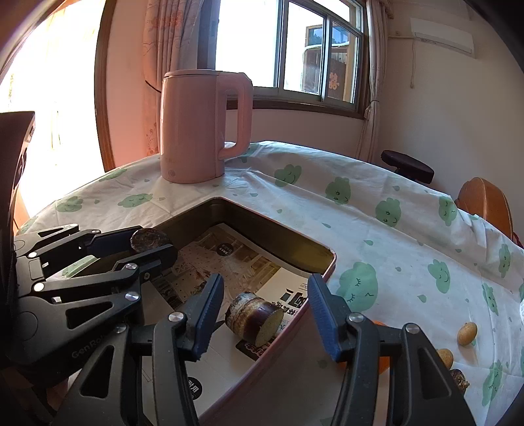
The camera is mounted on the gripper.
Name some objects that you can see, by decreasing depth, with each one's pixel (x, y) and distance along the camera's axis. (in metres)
black cushioned stool: [412, 169]; 1.409 m
pink electric kettle: [193, 107]; 0.283 m
rectangular metal tray: [294, 248]; 0.189 m

